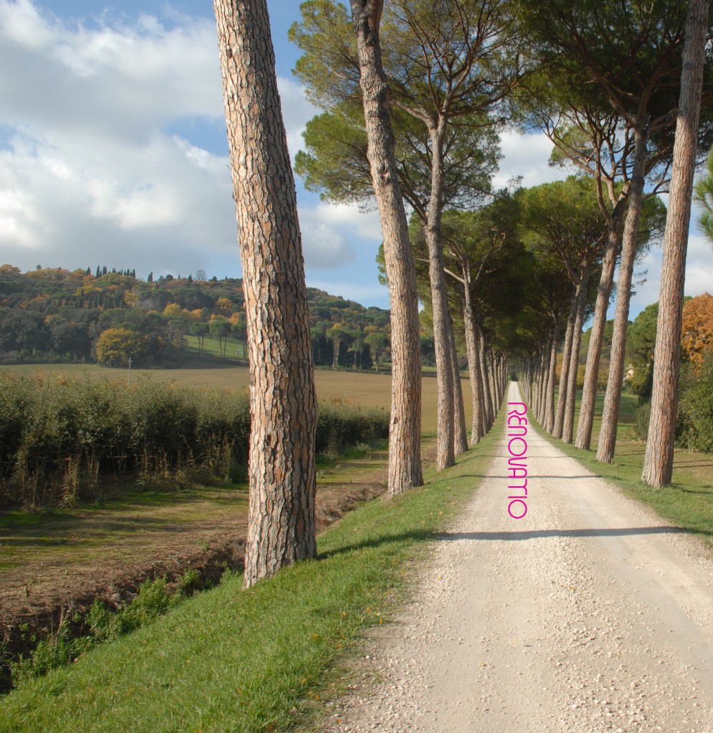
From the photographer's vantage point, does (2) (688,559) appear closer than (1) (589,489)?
Yes

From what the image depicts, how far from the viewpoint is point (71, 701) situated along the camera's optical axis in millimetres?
3799

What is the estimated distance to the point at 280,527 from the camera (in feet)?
18.0

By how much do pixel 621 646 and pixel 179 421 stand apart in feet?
46.8

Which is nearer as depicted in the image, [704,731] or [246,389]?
[704,731]

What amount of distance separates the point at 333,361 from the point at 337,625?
64.2 meters

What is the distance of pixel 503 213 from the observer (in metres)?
21.7

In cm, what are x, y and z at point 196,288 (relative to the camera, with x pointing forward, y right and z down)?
(6738, -1876, -911)

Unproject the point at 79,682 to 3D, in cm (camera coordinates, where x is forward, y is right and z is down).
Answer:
(425, -204, 233)

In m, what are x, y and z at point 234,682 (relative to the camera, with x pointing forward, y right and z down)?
(3.21, -0.68, 1.76)

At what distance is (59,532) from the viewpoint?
29.8 feet

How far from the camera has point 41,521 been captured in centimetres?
973

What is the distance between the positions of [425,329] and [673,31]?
20595 millimetres

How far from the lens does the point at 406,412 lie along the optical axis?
991cm

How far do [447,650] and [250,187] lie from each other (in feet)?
14.0

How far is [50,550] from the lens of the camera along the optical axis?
8078 mm

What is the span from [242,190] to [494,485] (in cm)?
714

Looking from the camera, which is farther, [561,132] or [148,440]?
[561,132]

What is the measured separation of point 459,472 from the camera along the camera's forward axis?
40.7ft

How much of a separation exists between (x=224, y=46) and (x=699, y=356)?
107ft

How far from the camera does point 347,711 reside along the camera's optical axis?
2.87m

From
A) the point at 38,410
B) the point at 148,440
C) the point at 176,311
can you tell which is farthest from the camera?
the point at 176,311

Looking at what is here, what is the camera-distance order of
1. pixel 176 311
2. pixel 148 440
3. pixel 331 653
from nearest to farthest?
1. pixel 331 653
2. pixel 148 440
3. pixel 176 311
